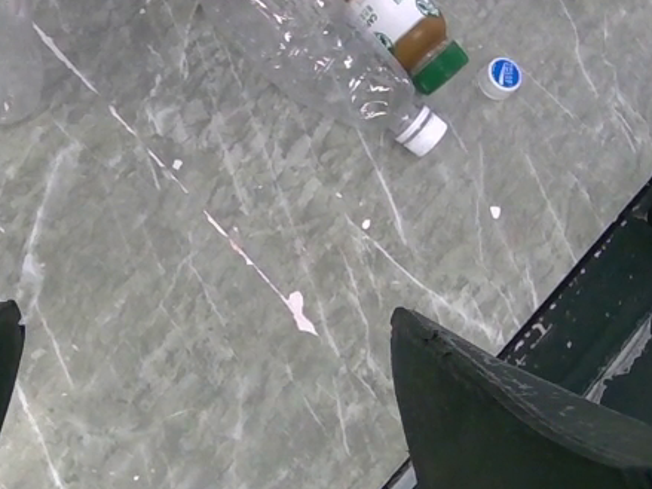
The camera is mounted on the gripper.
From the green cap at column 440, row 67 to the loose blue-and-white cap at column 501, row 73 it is 72 millimetres.
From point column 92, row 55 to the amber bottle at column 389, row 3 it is 216 millimetres.
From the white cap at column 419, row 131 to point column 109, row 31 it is 233 millimetres.
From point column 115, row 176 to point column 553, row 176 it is 342 millimetres.
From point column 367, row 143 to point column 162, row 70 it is 161 millimetres.
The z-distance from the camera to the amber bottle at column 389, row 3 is 469 millimetres.
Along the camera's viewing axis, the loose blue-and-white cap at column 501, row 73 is 531 millimetres out.
